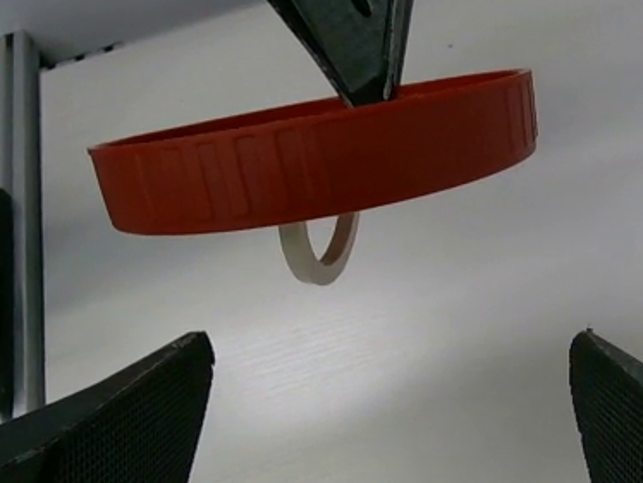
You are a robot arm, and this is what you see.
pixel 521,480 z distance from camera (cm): 38.2
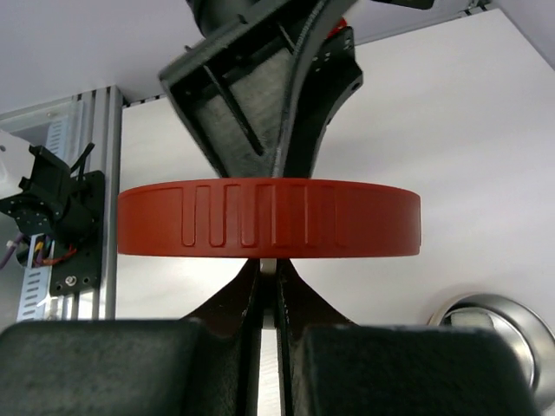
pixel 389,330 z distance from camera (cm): 3.5
